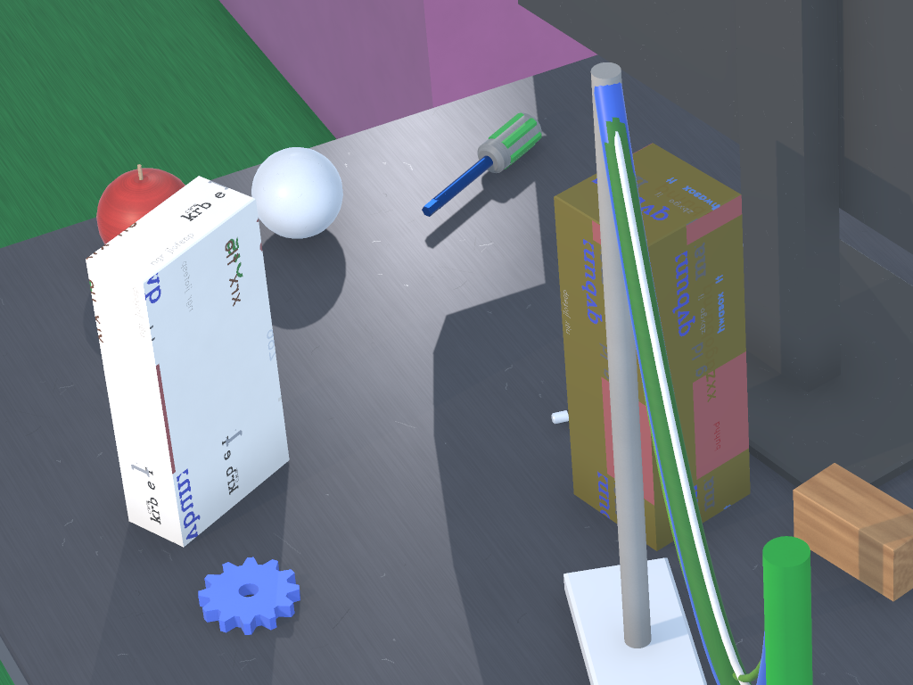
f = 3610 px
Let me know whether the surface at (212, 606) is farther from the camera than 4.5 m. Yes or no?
No.
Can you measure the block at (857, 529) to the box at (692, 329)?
0.14 m.
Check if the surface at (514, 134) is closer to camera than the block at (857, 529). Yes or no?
No.
